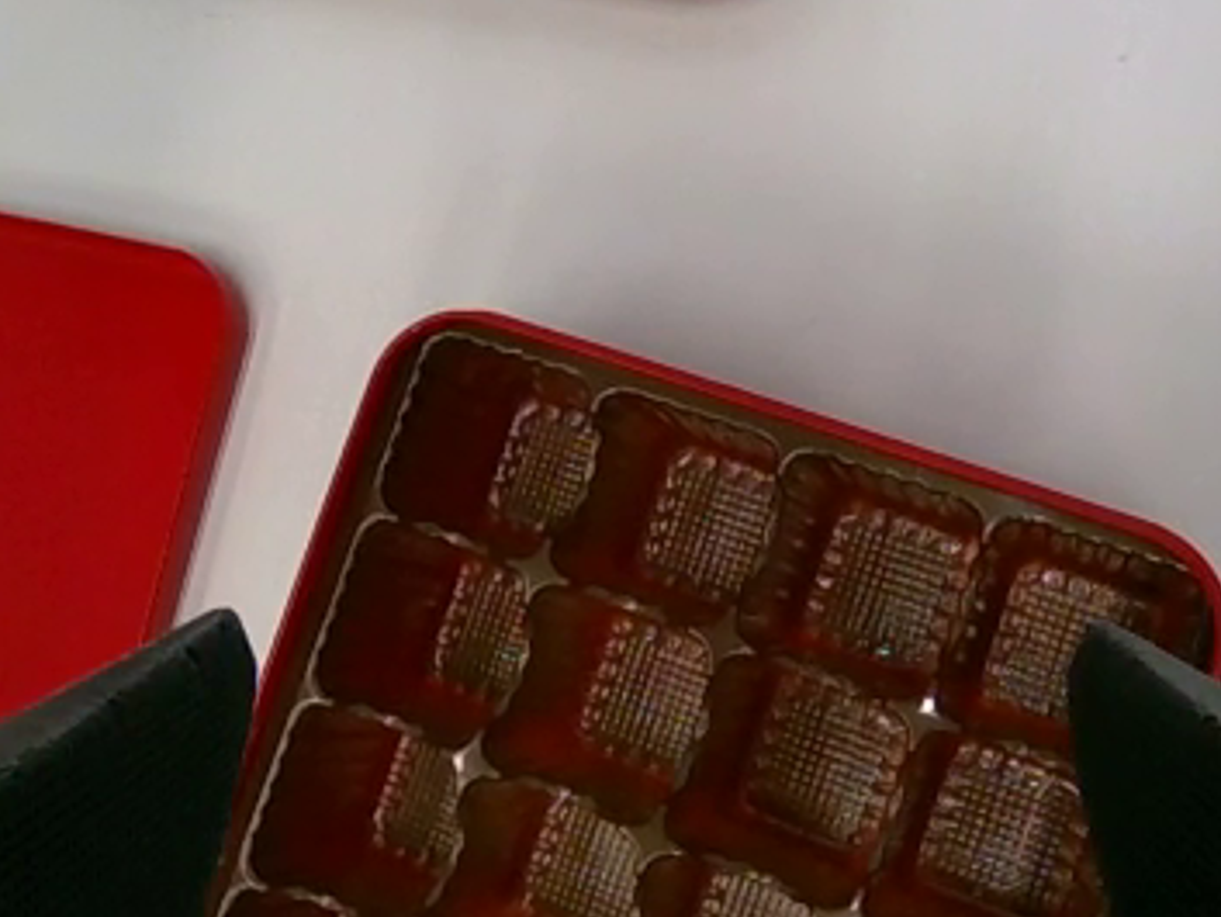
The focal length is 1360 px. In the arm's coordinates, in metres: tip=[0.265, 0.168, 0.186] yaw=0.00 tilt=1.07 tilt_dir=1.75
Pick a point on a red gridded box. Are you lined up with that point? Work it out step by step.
Red gridded box: pixel (710, 807)
Spot straight below the gripper: (881, 696)
Gap right in the image ≈ -0.038 m
Gap up in the image ≈ -0.025 m
Image right, in the arm's axes = (cos(yaw), sin(yaw)) = (cos(0.00), sin(0.00)) = (1.000, 0.000)
Image up, in the arm's axes = (-sin(yaw), cos(yaw)) = (0.000, 1.000)
Move = gap right * image right + gap up * image up = -0.038 * (1.000, 0.000) + (-0.025) * (0.000, 1.000) = (-0.038, -0.025) m
Target = tip + move = (0.265, 0.168) + (-0.038, -0.025) = (0.227, 0.143) m
Length of the move = sqrt((-0.038)^2 + (-0.025)^2) = 0.045 m
Lined up (within 0.02 m)? 0.045 >= 0.02, so no
